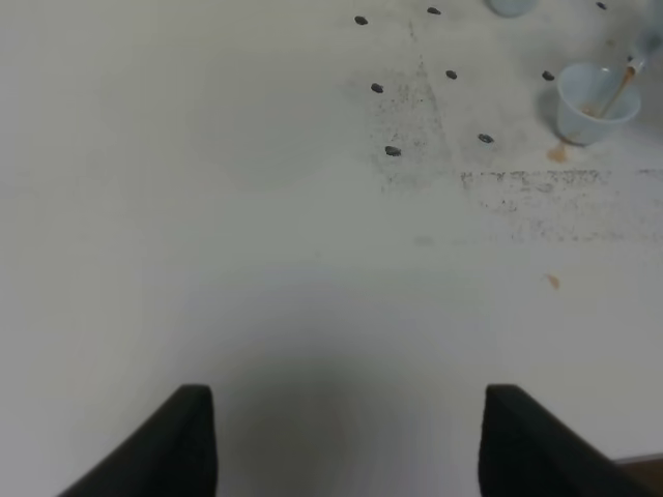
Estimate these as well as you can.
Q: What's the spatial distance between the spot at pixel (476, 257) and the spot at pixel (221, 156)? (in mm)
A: 176
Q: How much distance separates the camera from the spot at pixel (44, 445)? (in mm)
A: 301
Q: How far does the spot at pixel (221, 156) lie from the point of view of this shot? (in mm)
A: 412
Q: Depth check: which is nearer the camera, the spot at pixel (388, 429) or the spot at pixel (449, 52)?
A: spot at pixel (388, 429)
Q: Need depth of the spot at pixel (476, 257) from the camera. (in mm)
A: 385
